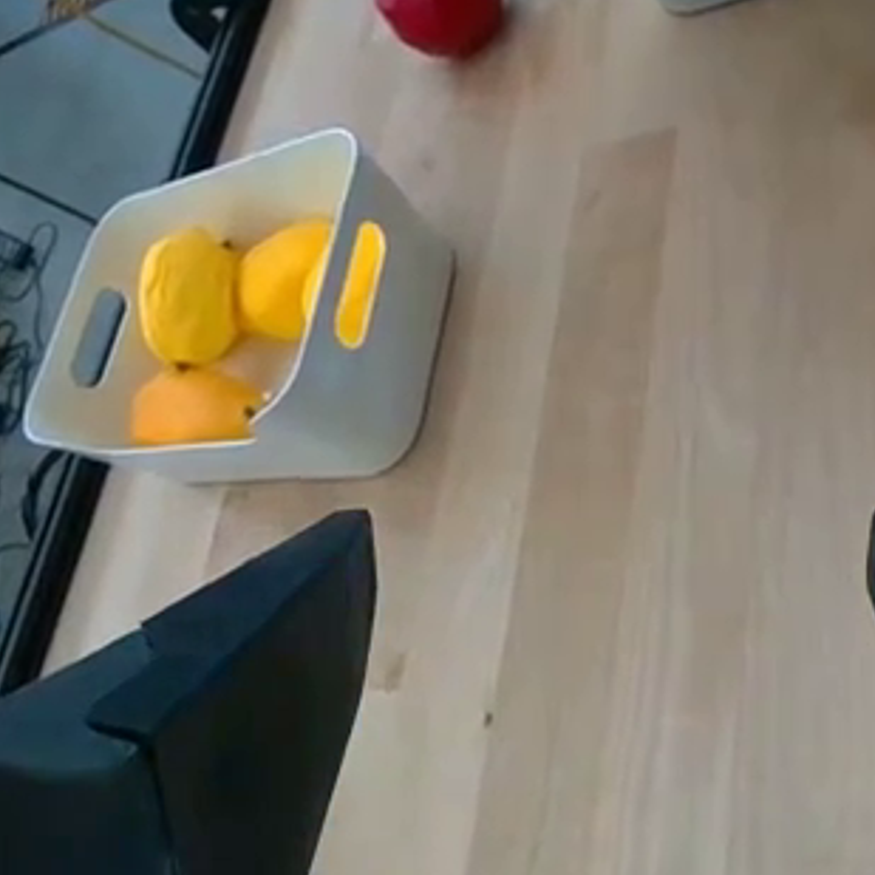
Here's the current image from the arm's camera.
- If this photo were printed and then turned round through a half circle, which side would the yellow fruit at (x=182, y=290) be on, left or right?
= right
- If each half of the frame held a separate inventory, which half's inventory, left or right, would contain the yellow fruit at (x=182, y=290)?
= left
